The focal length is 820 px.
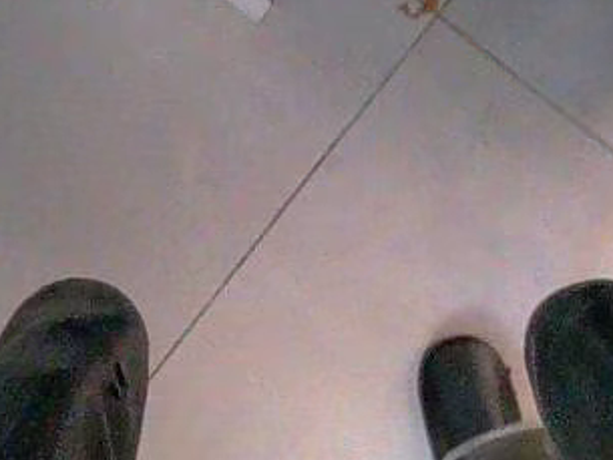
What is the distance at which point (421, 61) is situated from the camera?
2.026ft

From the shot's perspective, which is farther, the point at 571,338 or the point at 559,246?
the point at 559,246

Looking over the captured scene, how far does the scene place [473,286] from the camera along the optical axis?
612mm

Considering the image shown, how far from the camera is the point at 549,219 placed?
60.4 cm

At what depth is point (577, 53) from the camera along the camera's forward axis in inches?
23.67

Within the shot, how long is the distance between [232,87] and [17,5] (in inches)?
7.65

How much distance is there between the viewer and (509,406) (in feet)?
1.89

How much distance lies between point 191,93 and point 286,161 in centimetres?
9.2

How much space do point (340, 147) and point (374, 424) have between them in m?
0.21

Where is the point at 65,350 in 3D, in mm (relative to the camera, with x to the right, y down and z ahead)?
(-24, 12, 81)

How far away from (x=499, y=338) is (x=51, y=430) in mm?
569

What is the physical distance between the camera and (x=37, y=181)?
2.183 feet

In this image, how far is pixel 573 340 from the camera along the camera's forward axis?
0.306ft

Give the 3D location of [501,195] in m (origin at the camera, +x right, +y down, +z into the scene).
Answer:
(0.143, -0.024, 0.609)

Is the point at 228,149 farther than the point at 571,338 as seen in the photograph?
Yes

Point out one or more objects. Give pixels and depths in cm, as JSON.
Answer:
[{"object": "tiled floor", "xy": [300, 137], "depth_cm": 63.0}]

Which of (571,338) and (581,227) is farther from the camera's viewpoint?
(581,227)

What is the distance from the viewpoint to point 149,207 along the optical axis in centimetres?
64.8
